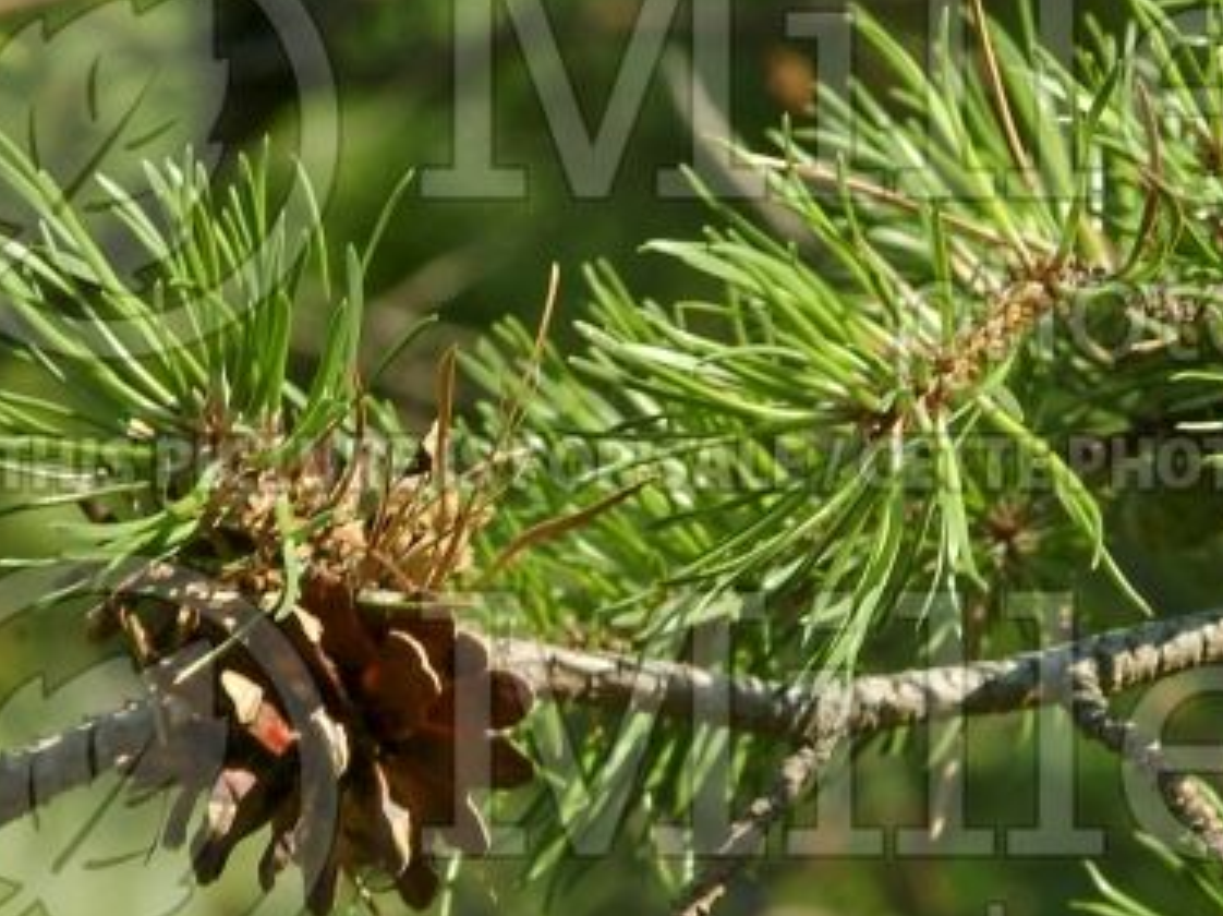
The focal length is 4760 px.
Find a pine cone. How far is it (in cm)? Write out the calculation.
Location: (351, 747)
Endpoints: (188, 809), (531, 695)
Apparent size = √((531 - 188)² + (809 - 695)²) = 361 px
Physical size ≈ 4.0 cm
Distance = focal length · physical size / apparent size = 4760 · 4.0 / 361 = 52.7 cm
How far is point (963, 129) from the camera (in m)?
0.577
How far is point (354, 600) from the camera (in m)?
0.533
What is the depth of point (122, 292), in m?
0.520
